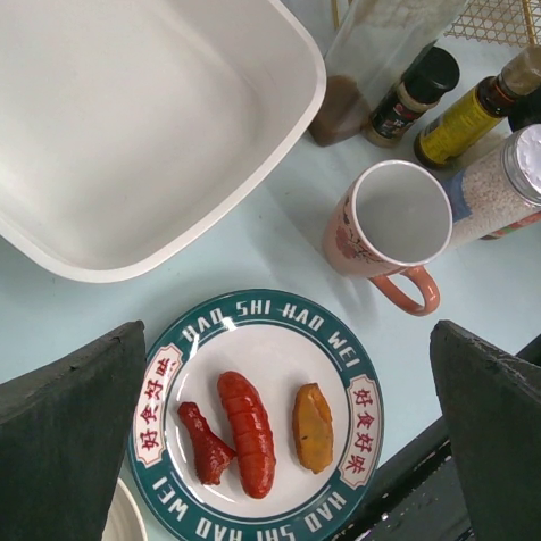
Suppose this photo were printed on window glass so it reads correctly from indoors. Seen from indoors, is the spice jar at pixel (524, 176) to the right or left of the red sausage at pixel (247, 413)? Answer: right
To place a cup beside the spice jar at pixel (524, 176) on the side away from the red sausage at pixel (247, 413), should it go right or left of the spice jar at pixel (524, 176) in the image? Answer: right
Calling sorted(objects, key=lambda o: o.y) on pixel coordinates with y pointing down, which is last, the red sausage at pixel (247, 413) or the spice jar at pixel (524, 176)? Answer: the red sausage
